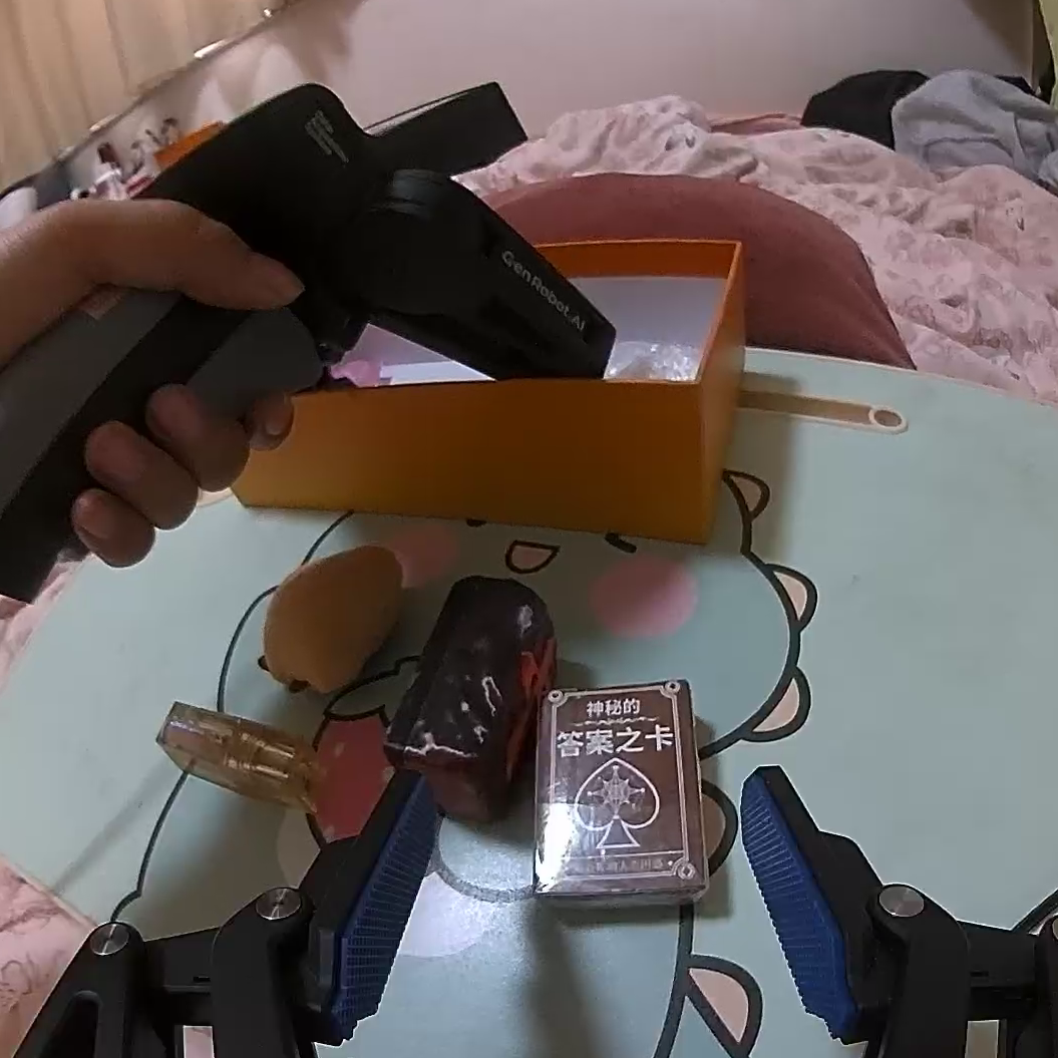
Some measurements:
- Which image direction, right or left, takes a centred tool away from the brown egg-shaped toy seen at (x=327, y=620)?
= right
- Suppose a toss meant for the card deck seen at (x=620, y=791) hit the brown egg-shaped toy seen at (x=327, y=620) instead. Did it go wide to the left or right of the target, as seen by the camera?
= left
